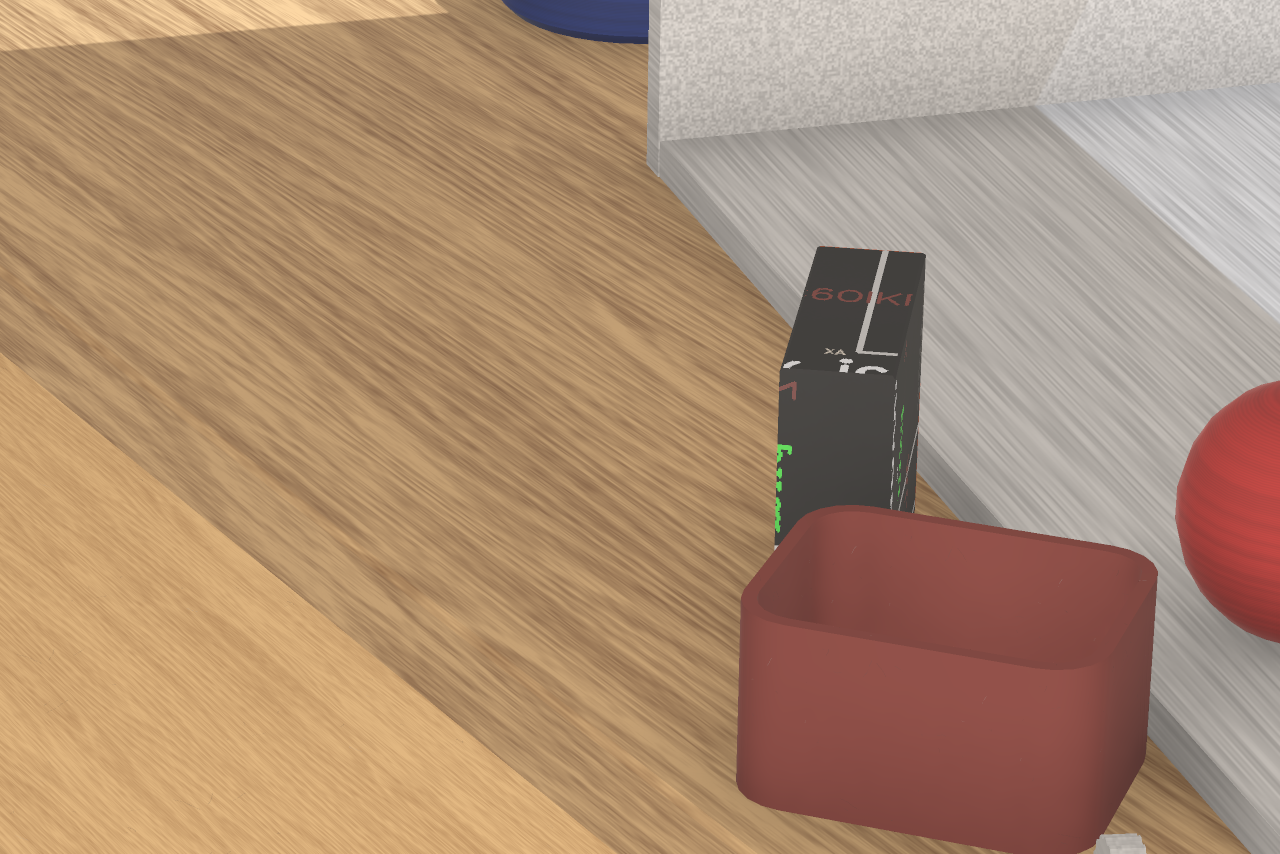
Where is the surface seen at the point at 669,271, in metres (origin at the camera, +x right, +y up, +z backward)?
(0.009, 0.047, -1.418)

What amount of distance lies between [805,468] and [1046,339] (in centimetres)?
19.4

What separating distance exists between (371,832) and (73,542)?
19.63 inches

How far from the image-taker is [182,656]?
326.9 cm

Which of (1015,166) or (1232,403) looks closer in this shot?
(1232,403)

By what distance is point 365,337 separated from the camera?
53.82 inches

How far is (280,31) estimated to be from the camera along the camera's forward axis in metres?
1.616

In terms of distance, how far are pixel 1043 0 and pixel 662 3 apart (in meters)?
0.130

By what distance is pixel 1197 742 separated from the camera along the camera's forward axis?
3.658 feet

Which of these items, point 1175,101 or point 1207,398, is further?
point 1175,101

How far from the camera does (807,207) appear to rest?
4.709 feet

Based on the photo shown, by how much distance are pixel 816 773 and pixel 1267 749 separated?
10.9 centimetres

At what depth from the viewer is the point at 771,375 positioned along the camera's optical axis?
52.97 inches

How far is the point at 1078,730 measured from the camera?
1.075 metres

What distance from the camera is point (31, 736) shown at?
3156 millimetres

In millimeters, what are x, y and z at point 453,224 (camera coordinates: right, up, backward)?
(-58, 63, -1451)
